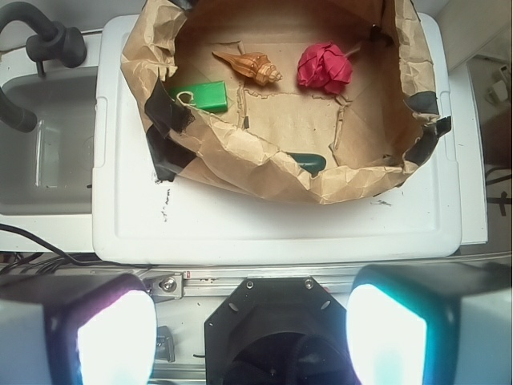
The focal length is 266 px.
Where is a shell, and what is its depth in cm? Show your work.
Location: (248, 66)
Edge pixels: (241, 75), (254, 51)
Size in pixels = √((254 - 241)² + (75 - 51)²) = 27 px
Actual size ≈ 2.8 cm
Depth = focal length × actual size / size in pixels = 266 × 2.8 / 27 = 27.6 cm
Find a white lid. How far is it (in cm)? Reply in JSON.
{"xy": [280, 228], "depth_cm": 29.3}
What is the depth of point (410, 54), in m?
0.19
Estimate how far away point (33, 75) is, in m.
0.35
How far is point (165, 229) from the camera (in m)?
0.30
